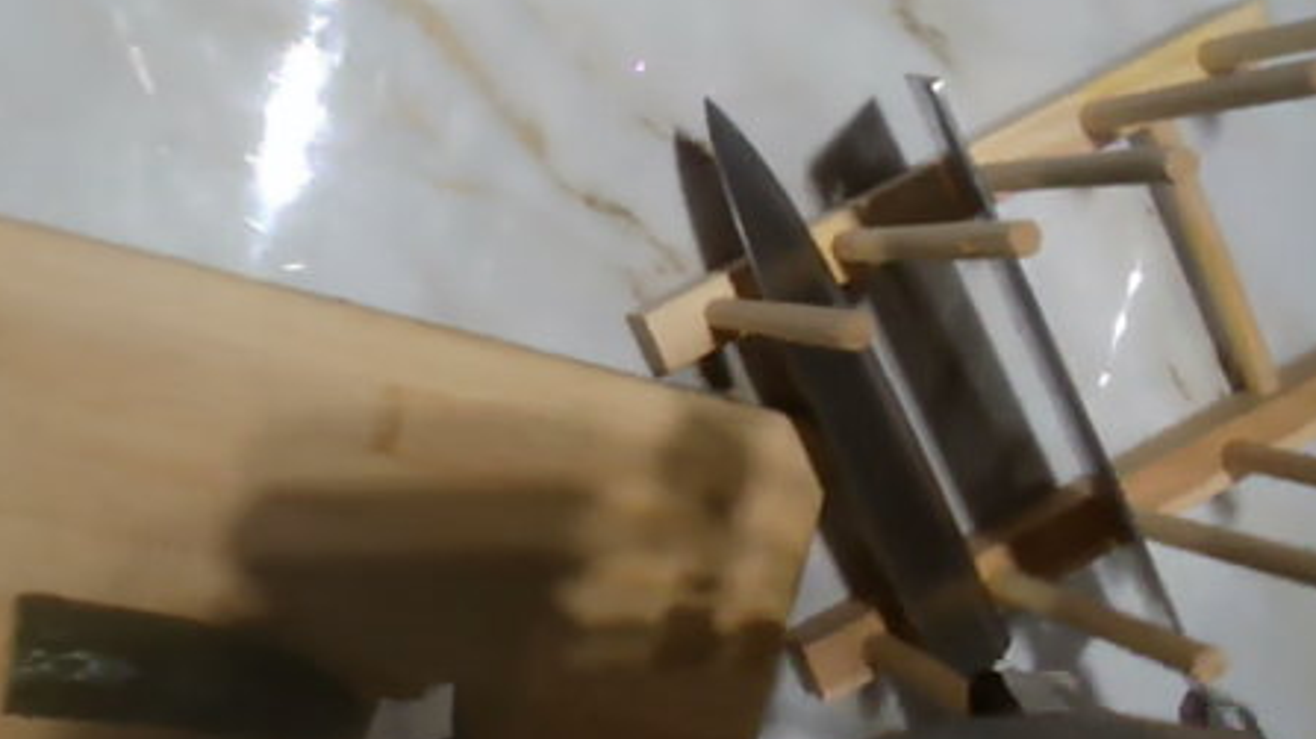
To put the dark green strip at the image centre by sliding the object itself, should it move right or left?
Right
Assuming x increases rightward, does the dark green strip have a smaller x-coordinate than the image's centre pixel?
Yes
